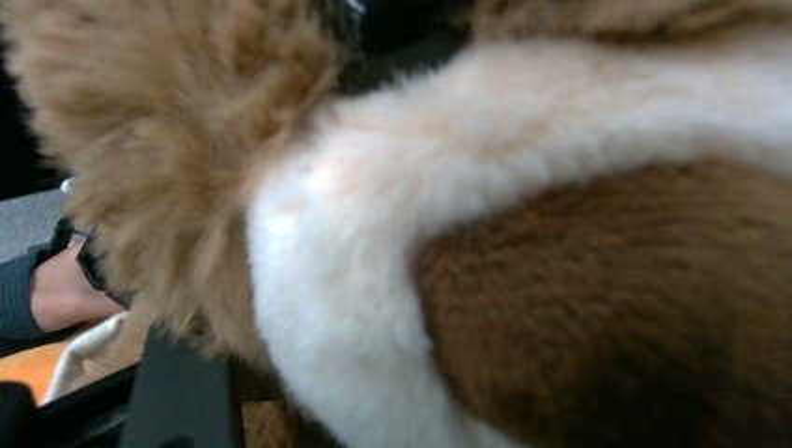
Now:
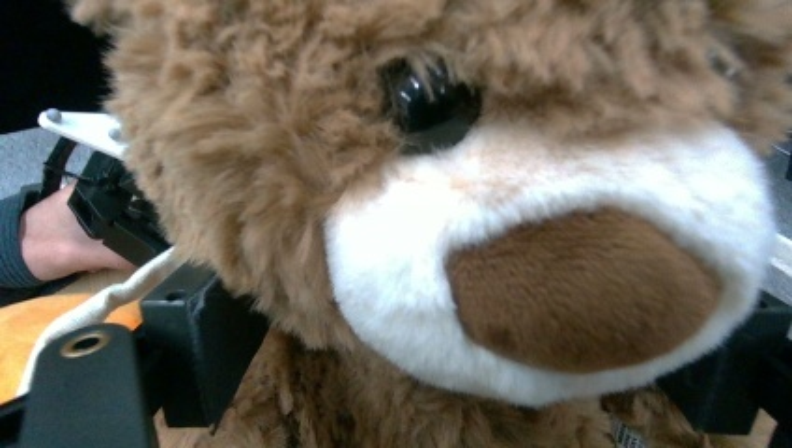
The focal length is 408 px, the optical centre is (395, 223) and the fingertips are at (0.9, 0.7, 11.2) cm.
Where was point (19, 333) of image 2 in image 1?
[29, 376]
